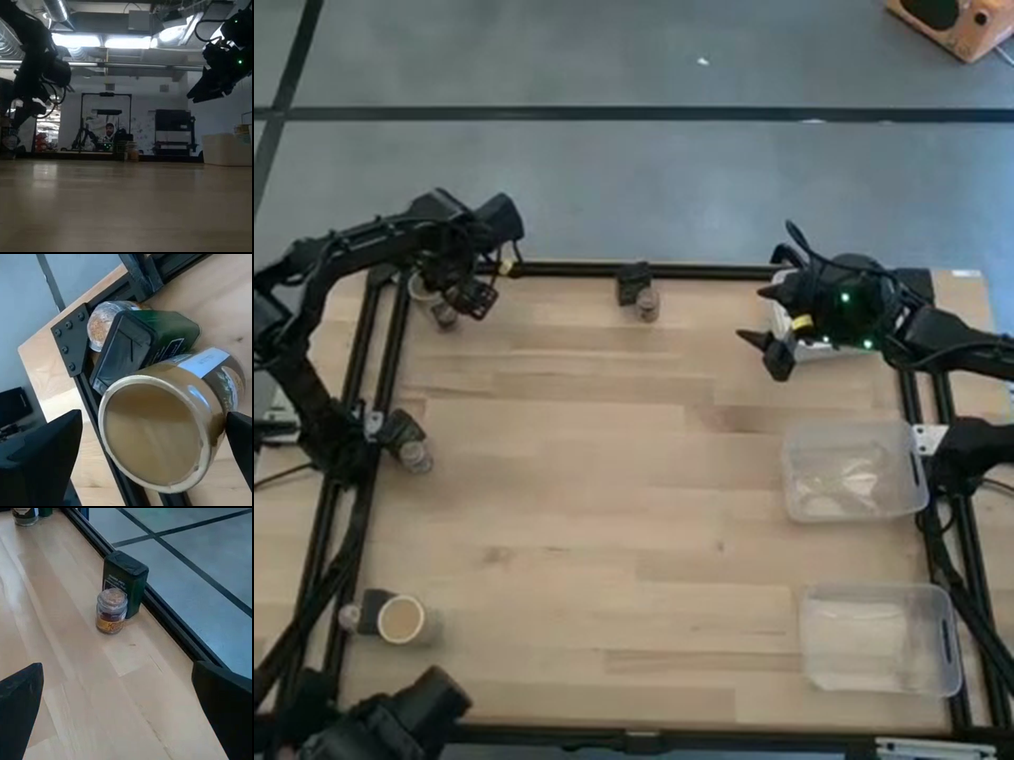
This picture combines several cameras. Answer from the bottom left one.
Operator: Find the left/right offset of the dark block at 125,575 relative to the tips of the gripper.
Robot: right by 1.2 in
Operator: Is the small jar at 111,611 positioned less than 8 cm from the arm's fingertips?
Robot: no
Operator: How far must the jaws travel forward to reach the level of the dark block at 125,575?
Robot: approximately 8.4 in
